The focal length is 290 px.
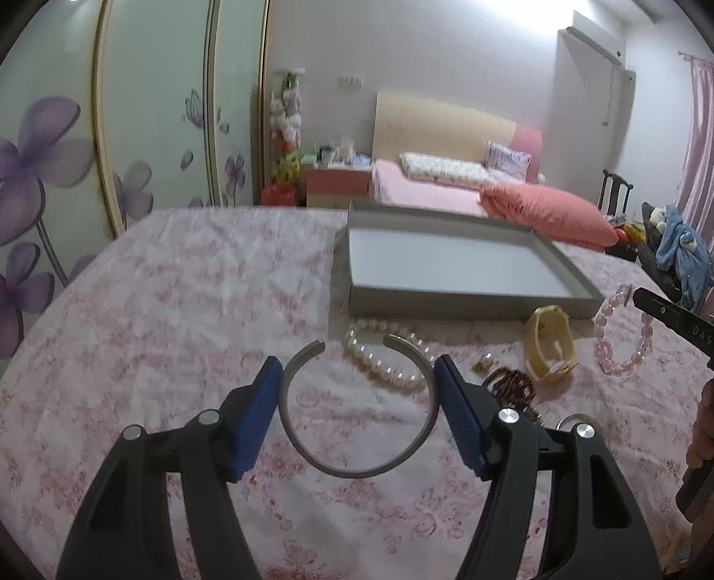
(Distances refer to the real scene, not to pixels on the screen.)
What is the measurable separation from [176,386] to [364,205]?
0.331m

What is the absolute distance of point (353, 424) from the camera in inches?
6.79

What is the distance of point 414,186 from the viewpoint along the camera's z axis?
160.8 centimetres

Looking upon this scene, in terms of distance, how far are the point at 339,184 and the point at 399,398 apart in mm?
1851

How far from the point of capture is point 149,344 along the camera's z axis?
0.655 feet

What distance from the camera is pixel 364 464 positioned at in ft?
0.489

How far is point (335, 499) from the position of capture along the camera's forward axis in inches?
5.09

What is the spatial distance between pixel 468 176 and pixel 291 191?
1.211 metres

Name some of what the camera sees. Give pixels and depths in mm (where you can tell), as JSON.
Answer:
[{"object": "flowered pink bedspread", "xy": [153, 336], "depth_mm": 207}, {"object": "open silver cuff bangle", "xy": [356, 470]}, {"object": "shallow grey cardboard box", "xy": [458, 306], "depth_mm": 249}]

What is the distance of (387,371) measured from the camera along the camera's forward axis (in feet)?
0.683

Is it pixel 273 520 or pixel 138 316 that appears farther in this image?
pixel 138 316

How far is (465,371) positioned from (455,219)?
0.273 m

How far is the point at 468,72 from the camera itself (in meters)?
1.595

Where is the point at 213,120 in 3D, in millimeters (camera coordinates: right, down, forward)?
(-728, -859, 1118)

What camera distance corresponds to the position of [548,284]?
33.0cm

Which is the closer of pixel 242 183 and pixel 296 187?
pixel 242 183

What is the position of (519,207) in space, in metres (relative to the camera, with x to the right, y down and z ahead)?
(0.732, -0.373, 1.097)

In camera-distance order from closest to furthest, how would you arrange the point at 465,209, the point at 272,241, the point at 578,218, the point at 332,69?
the point at 272,241, the point at 578,218, the point at 465,209, the point at 332,69
